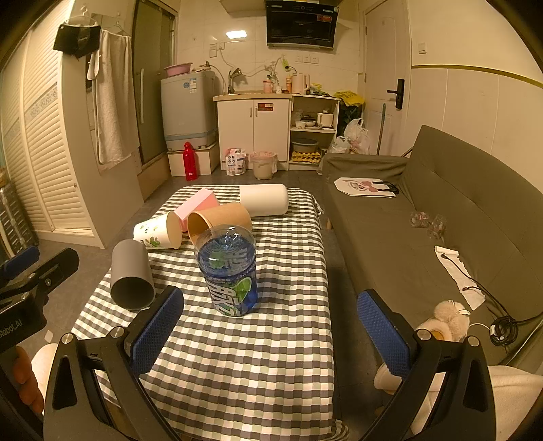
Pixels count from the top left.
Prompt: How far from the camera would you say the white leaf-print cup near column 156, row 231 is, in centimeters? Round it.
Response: 33

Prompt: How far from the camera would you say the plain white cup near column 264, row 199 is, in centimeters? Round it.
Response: 43

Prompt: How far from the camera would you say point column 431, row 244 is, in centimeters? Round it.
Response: 69

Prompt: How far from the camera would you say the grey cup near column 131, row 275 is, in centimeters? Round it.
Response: 23

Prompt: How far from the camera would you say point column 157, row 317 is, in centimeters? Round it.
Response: 7

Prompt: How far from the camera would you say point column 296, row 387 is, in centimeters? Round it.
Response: 18

